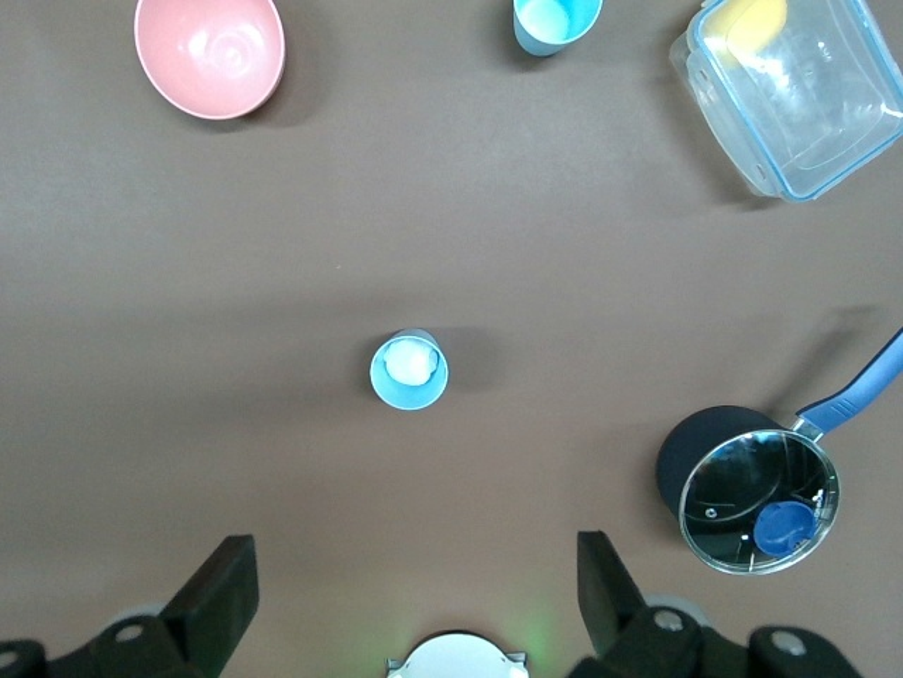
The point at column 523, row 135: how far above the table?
Its height is 0.0 cm.
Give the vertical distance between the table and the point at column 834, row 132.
It's 2.9 cm up.
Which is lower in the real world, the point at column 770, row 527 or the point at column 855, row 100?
The point at column 855, row 100 is lower.
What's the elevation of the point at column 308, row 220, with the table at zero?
It's 0.0 cm up.
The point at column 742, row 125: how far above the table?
Its height is 7.5 cm.
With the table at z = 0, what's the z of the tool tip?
The drop is 45.2 cm.
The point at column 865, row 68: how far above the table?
Its height is 4.5 cm.
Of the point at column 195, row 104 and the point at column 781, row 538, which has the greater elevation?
It's the point at column 781, row 538.
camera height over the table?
The camera is at 59.7 cm.
